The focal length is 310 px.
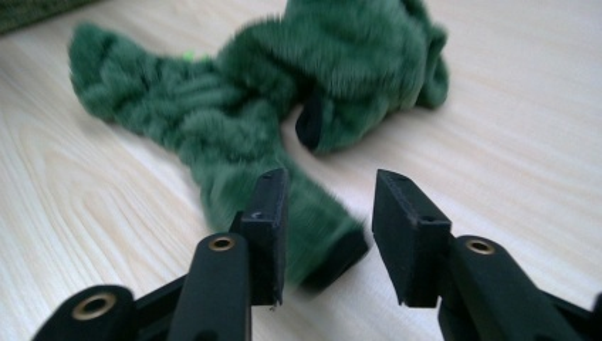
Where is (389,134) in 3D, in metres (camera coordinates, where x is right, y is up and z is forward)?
(0.061, 0.024, 0.210)

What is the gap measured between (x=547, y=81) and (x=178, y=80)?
0.275 m

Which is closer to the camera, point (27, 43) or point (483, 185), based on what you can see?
point (483, 185)

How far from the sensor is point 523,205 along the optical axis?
17.4 cm

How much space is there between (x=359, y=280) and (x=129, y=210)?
0.135 m

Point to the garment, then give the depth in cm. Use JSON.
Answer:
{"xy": [249, 121], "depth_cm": 18.5}

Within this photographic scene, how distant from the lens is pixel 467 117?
218 millimetres

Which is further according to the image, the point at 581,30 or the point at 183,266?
the point at 581,30

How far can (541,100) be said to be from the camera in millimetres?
226

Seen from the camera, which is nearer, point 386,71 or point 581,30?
point 386,71

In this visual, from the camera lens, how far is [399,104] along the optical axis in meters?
0.193

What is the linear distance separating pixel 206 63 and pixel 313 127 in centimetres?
8.7

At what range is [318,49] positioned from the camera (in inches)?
6.74

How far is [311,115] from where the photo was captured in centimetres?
18.5

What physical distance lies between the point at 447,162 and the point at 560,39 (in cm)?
19.6

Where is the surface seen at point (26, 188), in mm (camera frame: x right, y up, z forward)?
(-171, -11, 190)

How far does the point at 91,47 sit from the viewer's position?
207mm

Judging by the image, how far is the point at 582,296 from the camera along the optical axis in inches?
5.66
